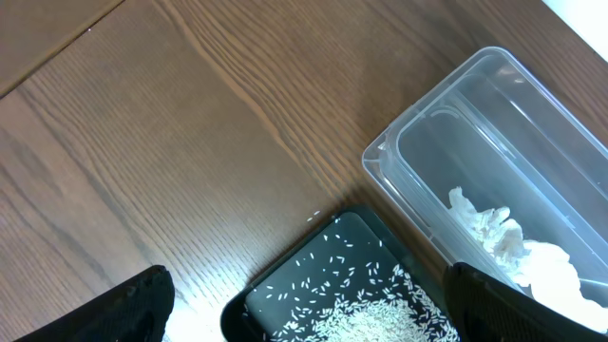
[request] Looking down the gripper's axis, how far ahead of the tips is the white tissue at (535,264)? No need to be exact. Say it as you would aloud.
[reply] six inches
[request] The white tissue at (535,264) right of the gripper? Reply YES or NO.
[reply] YES
